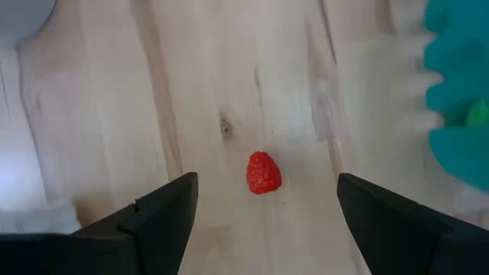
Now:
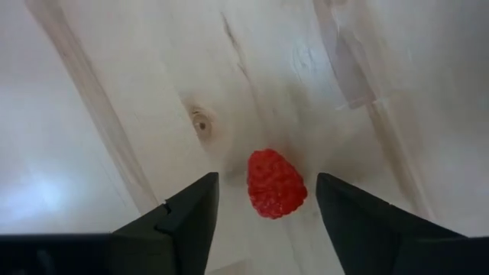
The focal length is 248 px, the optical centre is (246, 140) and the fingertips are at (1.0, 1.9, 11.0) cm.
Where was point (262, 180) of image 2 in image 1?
[256, 169]
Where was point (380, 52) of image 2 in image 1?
[341, 113]
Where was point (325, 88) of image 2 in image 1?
[305, 125]
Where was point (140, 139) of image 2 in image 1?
[184, 129]
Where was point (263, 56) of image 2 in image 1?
[273, 98]
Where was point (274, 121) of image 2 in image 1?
[271, 137]
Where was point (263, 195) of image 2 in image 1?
[254, 179]
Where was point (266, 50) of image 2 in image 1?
[276, 94]
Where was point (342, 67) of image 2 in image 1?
[318, 116]
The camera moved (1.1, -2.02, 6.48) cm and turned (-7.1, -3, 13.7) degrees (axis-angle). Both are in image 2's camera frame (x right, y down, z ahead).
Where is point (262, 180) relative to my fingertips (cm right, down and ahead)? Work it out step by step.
In image 1: (256, 169)
Lens distortion: small
Corrected for the turn = (256, 169) rotated by (7.1, 3, -13.7) degrees = (272, 134)
Parallax in y = 134 - 180 = -46 px
Pixels from centre = 134 - 140 = -6 px
Depth = (focal length * move down - pixels from centre * move ahead) / parallax = (248 * (-2.02) - (-6) * 6.48) / (-46) = (-500.96 - (-38.88)) / (-46) = -462.08 / (-46) = 10.0 cm
Right of the camera = (x - centre x) * depth / focal length = (262 - 246) * 10.0 / 248 = 0.6 cm
Down from the camera = (y - centre y) * depth / focal length = (180 - 140) * 10.0 / 248 = 1.6 cm
From the fingertips = (right, down, depth) - fingertips = (0.6, 1.6, 10.0) - (1.0, 1.9, 11.0) = (-0.4, -0.3, -1.0) cm
Between the fingers? yes
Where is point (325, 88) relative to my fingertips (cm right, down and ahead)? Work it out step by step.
In image 1: (305, 125)
Lens distortion: small
Corrected for the turn = (305, 125) rotated by (7.1, 3, -13.7) degrees = (311, 78)
Parallax in x = 311 - 325 = -14 px
Pixels from centre = 311 - 246 = 65 px
Depth = (focal length * move right - pixels from centre * move ahead) / parallax = (248 * 1.1 - 65 * 6.48) / (-14) = (272.8 - 421.2) / (-14) = -148.4 / (-14) = 10.6 cm
Right of the camera = (x - centre x) * depth / focal length = (325 - 246) * 10.6 / 248 = 3.4 cm
Down from the camera = (y - centre y) * depth / focal length = (88 - 140) * 10.6 / 248 = -2.2 cm
From the fingertips = (right, down, depth) - fingertips = (3.4, -2.2, 10.6) - (1.0, 1.9, 11.0) = (2.4, -4.1, -0.4) cm
Between the fingers? no
